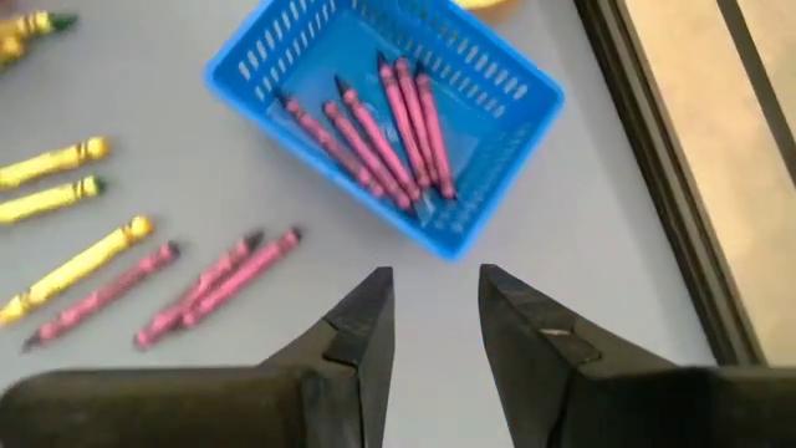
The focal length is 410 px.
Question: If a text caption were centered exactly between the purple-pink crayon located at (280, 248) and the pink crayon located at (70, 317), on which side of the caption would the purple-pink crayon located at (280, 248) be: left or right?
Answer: Right.

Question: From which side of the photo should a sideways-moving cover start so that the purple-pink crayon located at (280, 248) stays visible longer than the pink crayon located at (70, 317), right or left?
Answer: Left.

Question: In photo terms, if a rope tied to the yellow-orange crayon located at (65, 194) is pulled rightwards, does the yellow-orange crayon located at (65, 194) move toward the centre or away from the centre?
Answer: Toward the centre.

